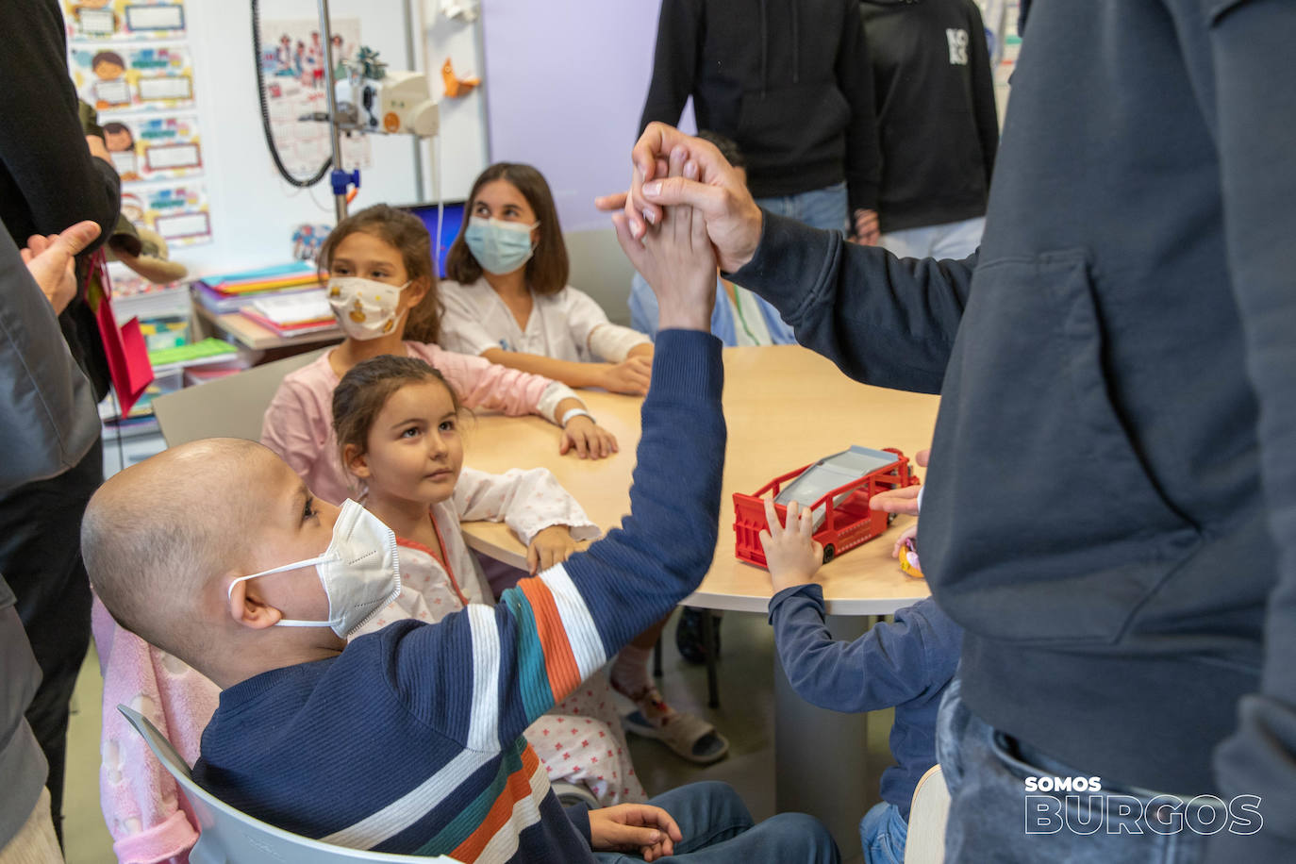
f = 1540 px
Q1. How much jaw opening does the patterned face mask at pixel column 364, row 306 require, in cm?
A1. Approximately 11.7 cm

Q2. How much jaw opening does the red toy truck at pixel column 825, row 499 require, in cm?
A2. Approximately 10.8 cm

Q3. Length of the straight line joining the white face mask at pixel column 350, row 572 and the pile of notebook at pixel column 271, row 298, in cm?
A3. Approximately 181.2 cm

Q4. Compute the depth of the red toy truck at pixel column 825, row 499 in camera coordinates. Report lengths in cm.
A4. Approximately 174.5 cm

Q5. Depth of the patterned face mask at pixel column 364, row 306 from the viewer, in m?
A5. Approximately 2.356 m

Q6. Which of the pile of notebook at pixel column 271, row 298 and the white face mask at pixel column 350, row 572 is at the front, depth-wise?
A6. The white face mask

